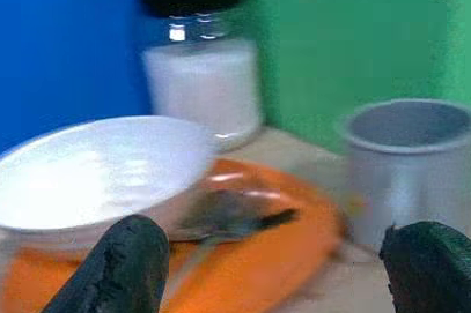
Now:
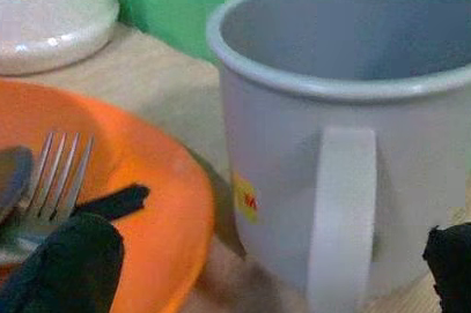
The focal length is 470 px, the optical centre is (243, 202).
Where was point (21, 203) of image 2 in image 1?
[235, 215]
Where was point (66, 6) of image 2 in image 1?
[239, 115]
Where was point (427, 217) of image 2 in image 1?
[445, 211]
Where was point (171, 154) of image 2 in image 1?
[309, 194]
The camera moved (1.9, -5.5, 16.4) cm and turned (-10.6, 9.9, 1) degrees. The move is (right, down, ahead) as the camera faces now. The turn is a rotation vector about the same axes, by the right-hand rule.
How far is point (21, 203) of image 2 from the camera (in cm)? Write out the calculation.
Same point in image 1: (235, 215)
Lens distortion: small
Without the rotation = (235, 215) rotated by (10.6, -9.9, -1) degrees = (151, 128)
Disparity in x = 151 - 21 = 130 px
Pixels from centre = 151 - 243 = -92 px
Depth = (focal length * move right - pixels from centre * move ahead) / disparity = (470 * 1.9 - (-92) * 16.4) / 130 = (893 - (-1508.8)) / 130 = 2401.8 / 130 = 18.5 cm
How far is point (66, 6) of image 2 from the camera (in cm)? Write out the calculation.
Same point in image 1: (239, 115)
Lens distortion: small
Without the rotation = (239, 115) rotated by (10.6, -9.9, -1) degrees = (152, 19)
Disparity in x = 152 - 66 = 86 px
Pixels from centre = 152 - 243 = -91 px
Depth = (focal length * move right - pixels from centre * move ahead) / disparity = (470 * 1.9 - (-91) * 16.4) / 86 = (893 - (-1492.4)) / 86 = 2385.4 / 86 = 27.7 cm
